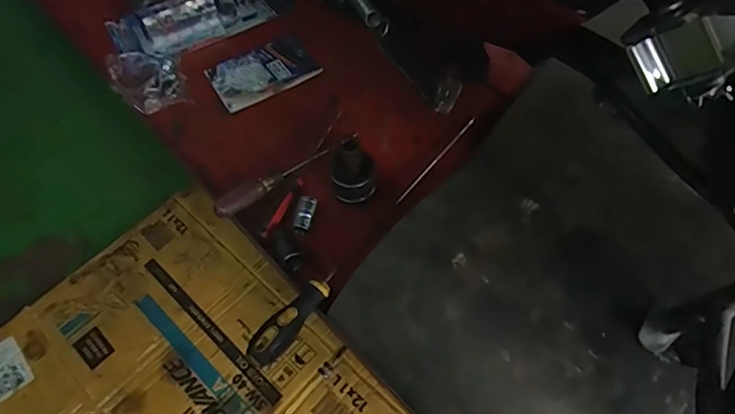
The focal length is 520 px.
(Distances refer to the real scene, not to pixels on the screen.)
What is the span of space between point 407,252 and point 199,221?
38.2cm

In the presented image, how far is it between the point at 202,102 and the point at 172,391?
1.218ft

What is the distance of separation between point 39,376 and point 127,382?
0.12 metres

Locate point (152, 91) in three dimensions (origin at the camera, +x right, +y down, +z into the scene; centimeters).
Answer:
(-29.3, -15.7, 70.4)

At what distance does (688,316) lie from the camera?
0.49 meters

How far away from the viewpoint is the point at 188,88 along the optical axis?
710 millimetres

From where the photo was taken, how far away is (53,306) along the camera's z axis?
0.69 meters

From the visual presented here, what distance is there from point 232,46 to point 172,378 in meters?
0.46

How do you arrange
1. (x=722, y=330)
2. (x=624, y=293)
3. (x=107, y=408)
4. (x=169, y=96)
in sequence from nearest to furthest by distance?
(x=722, y=330) < (x=624, y=293) < (x=107, y=408) < (x=169, y=96)

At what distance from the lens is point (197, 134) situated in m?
0.68

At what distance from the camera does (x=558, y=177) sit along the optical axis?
59.1cm

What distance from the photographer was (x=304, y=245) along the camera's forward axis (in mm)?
551

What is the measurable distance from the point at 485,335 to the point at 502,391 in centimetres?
5.1

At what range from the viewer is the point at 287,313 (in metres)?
0.48

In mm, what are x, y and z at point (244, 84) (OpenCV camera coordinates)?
(-168, -167, 708)

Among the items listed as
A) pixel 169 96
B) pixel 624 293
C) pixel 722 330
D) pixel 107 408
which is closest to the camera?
pixel 722 330

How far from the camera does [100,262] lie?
0.73 meters

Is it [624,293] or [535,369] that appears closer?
[535,369]

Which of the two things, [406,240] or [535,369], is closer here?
[535,369]

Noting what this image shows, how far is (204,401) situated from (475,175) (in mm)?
414

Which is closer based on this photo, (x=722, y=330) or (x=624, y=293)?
(x=722, y=330)

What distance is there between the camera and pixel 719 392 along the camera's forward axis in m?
0.40

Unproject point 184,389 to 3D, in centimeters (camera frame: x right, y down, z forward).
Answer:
(-22.1, 22.0, 62.4)
